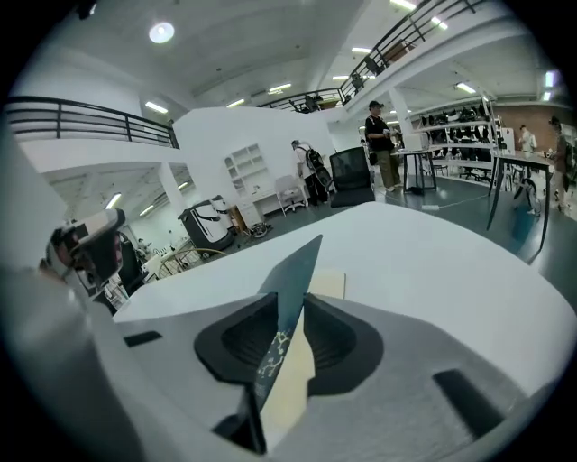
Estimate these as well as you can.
How far does the camera sit from the point at (267, 121)? Use feet. Reply in plain English. Looks like 9.6 feet.
the camera and the point at (338, 126) less than 40 feet apart? Yes
By how much does the camera's distance to the point at (185, 173) exceed its distance to the point at (284, 131)? Use feet. Reply in plain English. By about 4.8 feet.
depth of the point at (173, 281)
Use feet. Reply in plain English. It's about 1.4 feet away.
Is the gap between the camera and the point at (351, 221) smaller than 0.6 feet? No
Range to the point at (358, 176)? Use feet. Reply in plain English. About 5.1 feet from the camera.
